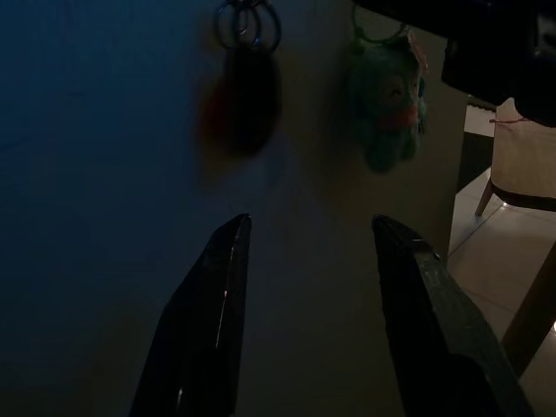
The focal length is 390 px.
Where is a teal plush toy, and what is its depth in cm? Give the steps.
Position in the image: (385, 84)
Opposite edges: (385, 39), (385, 172)
Apparent span = 172 − 39 = 133 px
True span ≈ 10.4 cm
Depth = focal length × true span / apparent span = 390 × 10.4 / 133 = 30.5 cm
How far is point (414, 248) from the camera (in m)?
0.087
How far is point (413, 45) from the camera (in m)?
0.299
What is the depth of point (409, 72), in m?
0.294
